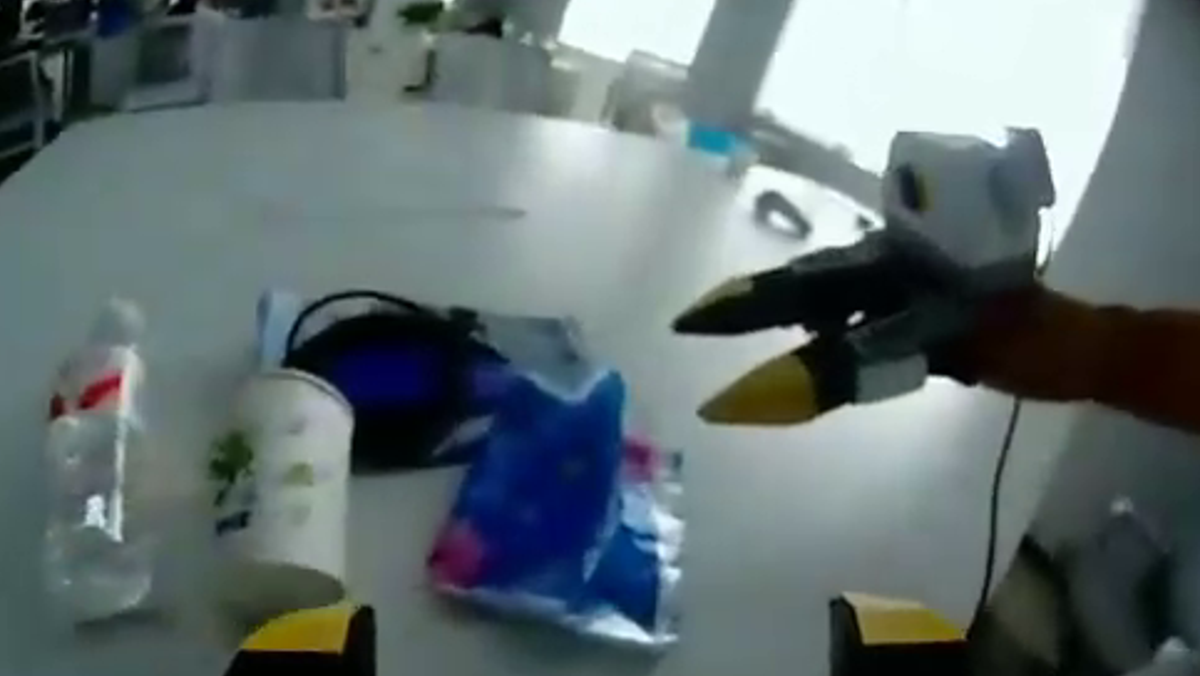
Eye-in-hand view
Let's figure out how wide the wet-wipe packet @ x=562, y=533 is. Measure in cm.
11.1 centimeters
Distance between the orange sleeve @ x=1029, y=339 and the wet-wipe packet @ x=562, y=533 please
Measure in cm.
24.3 centimeters
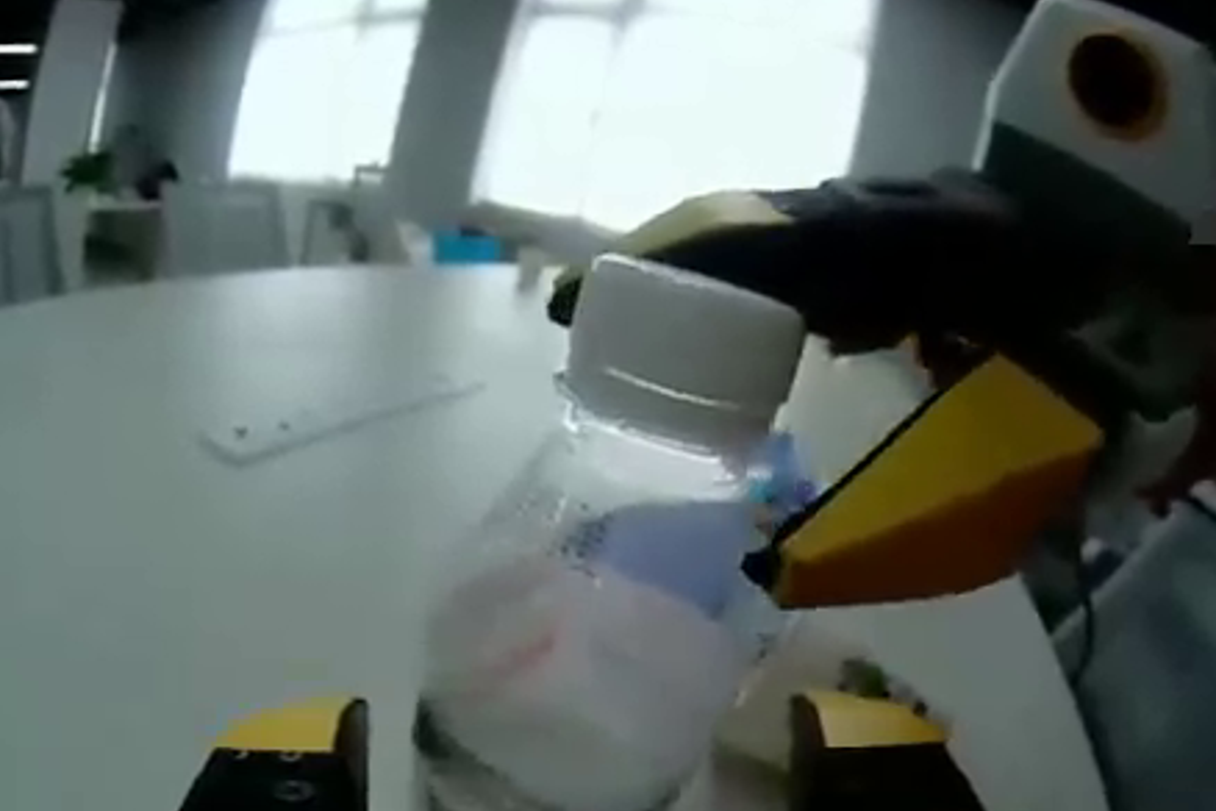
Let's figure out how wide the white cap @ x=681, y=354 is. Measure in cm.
1.9 centimeters
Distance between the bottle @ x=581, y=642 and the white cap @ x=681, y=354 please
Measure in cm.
4.1 centimeters
